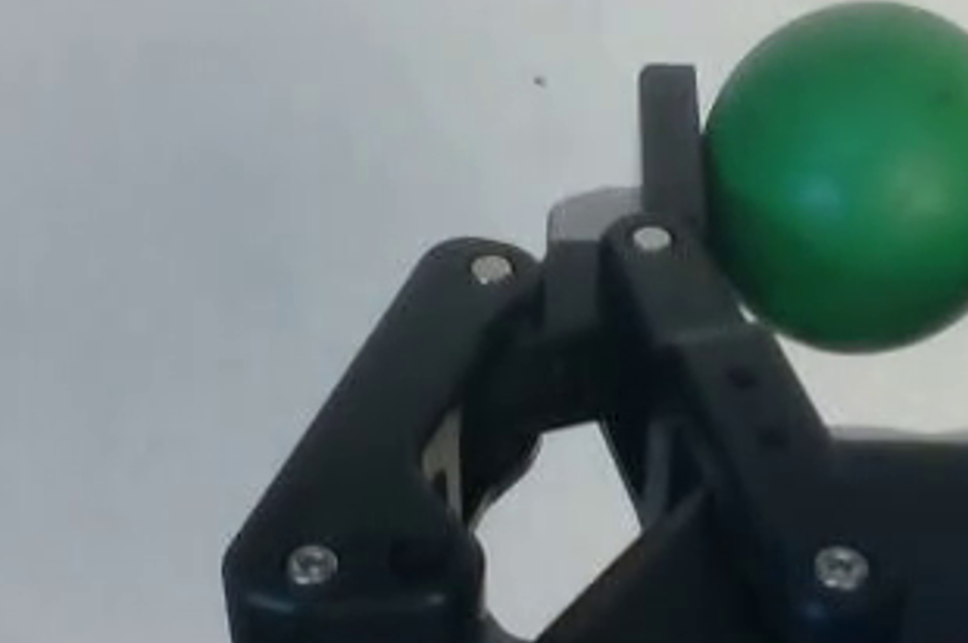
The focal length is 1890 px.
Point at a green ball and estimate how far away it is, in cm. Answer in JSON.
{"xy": [863, 142], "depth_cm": 19.4}
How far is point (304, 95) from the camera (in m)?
0.495
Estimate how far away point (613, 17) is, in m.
0.477
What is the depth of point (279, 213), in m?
0.517
